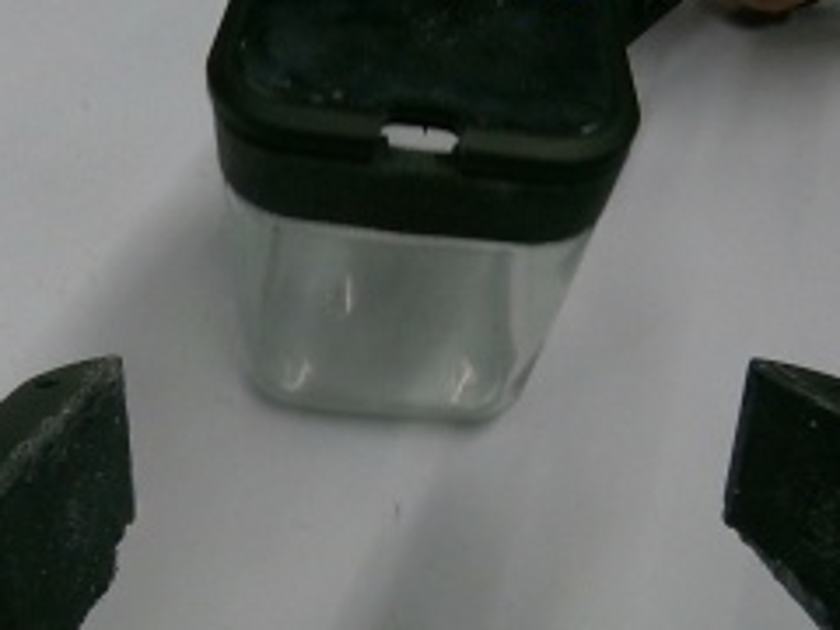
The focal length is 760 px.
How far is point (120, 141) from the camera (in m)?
0.244
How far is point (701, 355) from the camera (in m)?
0.210
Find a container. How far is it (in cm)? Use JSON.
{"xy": [421, 96], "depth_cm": 12.4}
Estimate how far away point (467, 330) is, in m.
0.161
